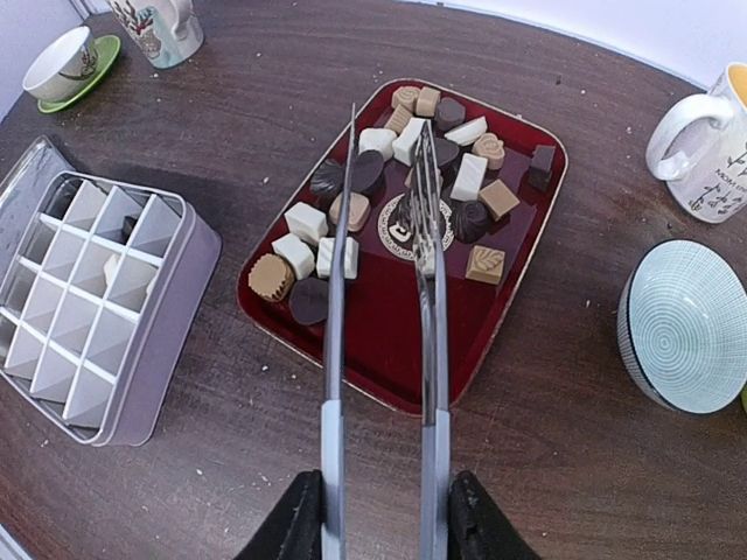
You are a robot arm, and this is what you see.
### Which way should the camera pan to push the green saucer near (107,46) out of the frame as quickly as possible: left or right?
right

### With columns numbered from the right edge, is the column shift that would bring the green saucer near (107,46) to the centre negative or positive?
negative

